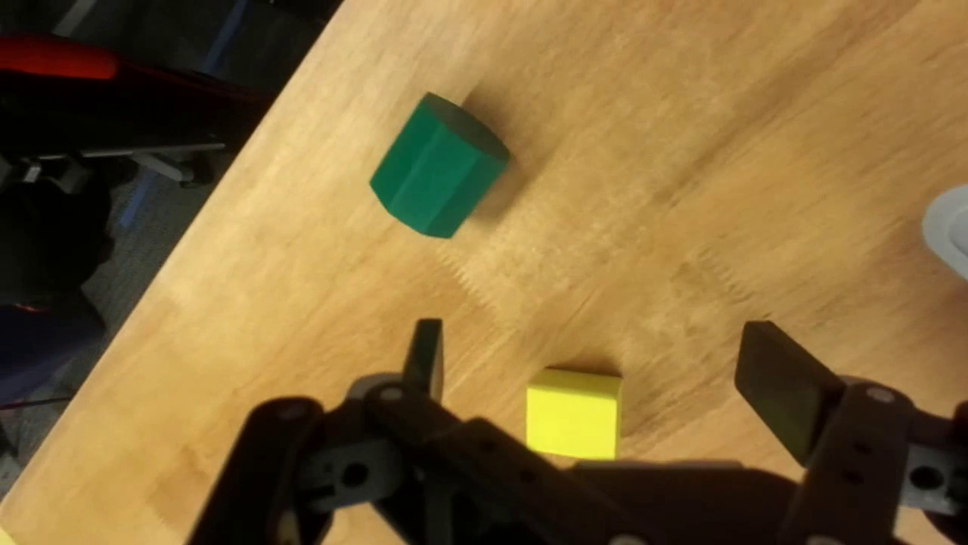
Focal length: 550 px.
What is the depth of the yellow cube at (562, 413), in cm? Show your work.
Real span: about 3.5 cm
Opposite edges: (527, 410), (619, 418)
Span in the image = sqrt((619 - 527)^2 + (418 - 410)^2) = 92 px
Depth = focal length * real span / span in the image = 550 * 3.5 / 92 = 20.9 cm
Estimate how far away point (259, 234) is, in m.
0.267
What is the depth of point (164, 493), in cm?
34.3
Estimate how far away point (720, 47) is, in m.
0.186
